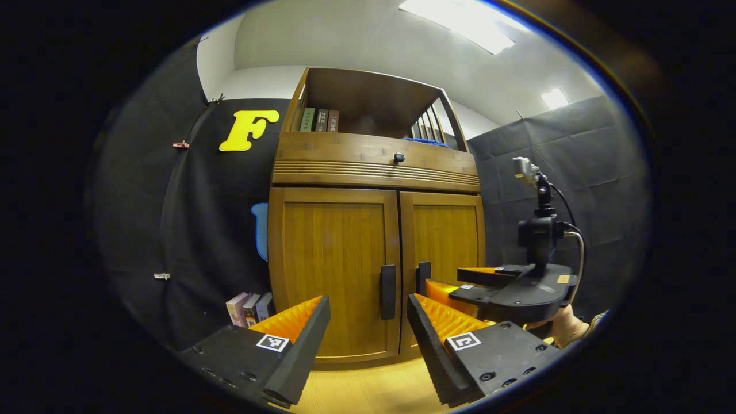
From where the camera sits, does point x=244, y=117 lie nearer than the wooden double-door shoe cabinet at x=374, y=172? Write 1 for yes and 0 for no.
0

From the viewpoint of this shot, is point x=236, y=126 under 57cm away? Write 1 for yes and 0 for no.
0

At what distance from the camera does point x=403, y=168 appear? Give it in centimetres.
43.9cm.

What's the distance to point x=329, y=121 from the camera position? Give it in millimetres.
It's roughly 669mm from the lens.

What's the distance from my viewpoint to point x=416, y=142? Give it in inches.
Somewhere near 18.4in.

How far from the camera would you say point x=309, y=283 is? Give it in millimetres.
About 345mm from the camera.

